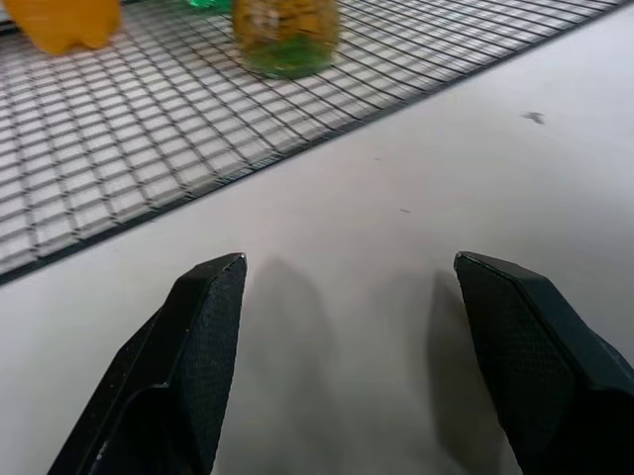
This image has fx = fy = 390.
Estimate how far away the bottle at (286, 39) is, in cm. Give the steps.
Real size ≈ 5.2 cm
Opposite edges: (236, 39), (338, 39)
Size in pixels = 338 - 236 = 102 px
Depth = focal length · real size / size in pixels = 390 · 5.2 / 102 = 19.9 cm
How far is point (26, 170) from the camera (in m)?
0.164
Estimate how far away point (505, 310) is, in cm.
7.7
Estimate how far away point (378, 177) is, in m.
0.144
